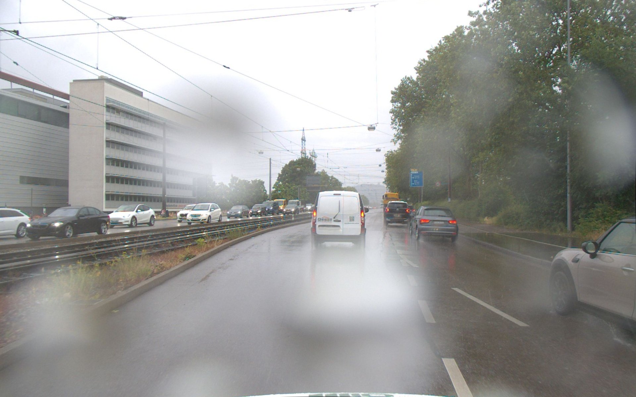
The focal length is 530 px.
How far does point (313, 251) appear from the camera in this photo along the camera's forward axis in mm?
15853

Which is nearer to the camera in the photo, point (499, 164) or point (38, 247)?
point (38, 247)

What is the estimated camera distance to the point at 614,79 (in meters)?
20.0

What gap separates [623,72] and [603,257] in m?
16.0

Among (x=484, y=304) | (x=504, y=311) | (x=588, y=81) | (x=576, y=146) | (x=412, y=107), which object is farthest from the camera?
(x=412, y=107)

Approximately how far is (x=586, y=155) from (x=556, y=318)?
16640 mm

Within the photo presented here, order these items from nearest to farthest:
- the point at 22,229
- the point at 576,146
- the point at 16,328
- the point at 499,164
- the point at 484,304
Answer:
the point at 16,328, the point at 484,304, the point at 576,146, the point at 22,229, the point at 499,164

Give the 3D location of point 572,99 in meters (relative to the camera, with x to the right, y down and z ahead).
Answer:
(10.49, -3.85, 22.49)

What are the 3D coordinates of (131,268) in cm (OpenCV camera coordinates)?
(-410, 149, 1144)

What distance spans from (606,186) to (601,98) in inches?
150

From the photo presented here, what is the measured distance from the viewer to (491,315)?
24.7 ft

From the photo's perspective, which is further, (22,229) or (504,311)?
(22,229)

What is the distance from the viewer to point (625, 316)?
20.1 feet

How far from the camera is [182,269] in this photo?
10795 mm

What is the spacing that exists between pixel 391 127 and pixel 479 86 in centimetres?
2454

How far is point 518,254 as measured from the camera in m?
16.6

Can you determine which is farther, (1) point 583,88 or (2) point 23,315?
(1) point 583,88

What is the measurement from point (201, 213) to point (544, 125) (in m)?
27.8

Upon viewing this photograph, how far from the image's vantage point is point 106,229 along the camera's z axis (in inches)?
1089

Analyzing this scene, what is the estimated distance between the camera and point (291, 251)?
1610cm

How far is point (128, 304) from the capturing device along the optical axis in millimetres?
7752

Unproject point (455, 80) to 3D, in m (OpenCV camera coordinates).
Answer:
(7.43, -6.13, 29.97)

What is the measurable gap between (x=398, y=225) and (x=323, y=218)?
18.0m
